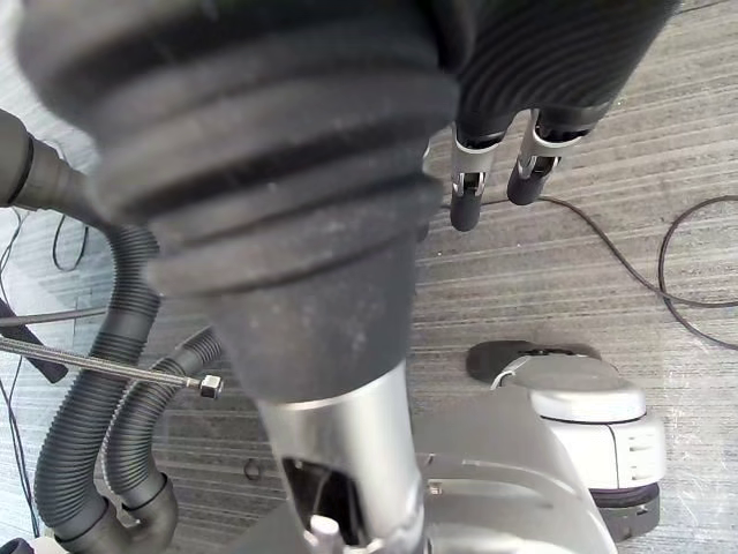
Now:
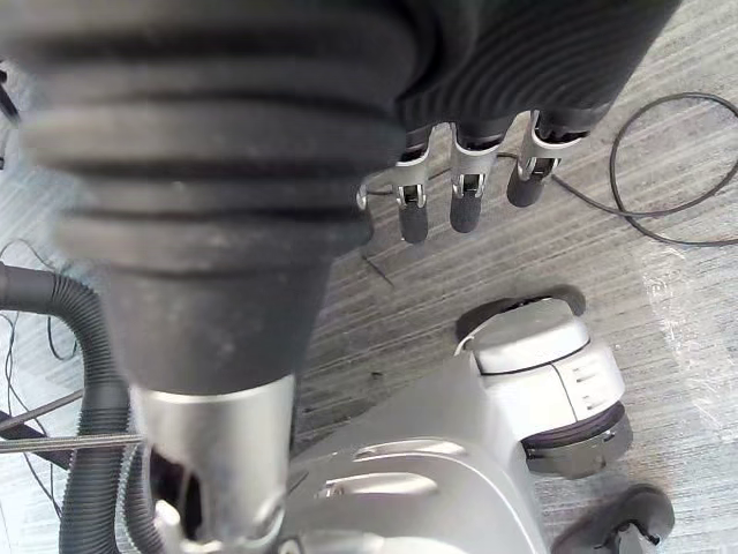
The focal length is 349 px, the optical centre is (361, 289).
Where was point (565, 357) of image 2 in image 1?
[622, 422]
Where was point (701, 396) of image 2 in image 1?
[687, 490]
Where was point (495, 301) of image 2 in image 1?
[513, 341]
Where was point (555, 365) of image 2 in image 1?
[611, 427]
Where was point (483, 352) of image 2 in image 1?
[537, 392]
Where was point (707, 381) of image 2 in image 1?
[696, 477]
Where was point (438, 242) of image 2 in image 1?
[473, 268]
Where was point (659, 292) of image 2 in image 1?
[675, 379]
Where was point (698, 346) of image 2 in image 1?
[697, 441]
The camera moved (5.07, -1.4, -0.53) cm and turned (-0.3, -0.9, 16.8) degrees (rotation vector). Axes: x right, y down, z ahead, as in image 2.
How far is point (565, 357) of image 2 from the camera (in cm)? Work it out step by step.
Same point in image 1: (622, 422)
Lens distortion: small
With the camera's turn undone = (622, 422) rotated by (0.3, 0.9, -16.8) degrees = (658, 339)
Shift in x = 658 - 565 = 93 px
Pixels from centre = 658 - 361 = 297 px
Depth = (focal length × move right - pixels from centre × move ahead) / shift = (349 × 5.07 - 297 × (-0.53)) / 93 = (1769.43 - (-157.41)) / 93 = 1926.84 / 93 = 20.7 cm
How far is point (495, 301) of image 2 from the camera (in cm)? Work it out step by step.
Same point in image 1: (513, 341)
Lens distortion: small
With the camera's turn undone = (513, 341) rotated by (0.3, 0.9, -16.8) degrees = (528, 292)
Shift in x = 528 - 495 = 33 px
Pixels from centre = 528 - 361 = 167 px
Depth = (focal length × move right - pixels from centre × move ahead) / shift = (349 × 5.07 - 167 × (-0.53)) / 33 = (1769.43 - (-88.51)) / 33 = 1857.94 / 33 = 56.3 cm
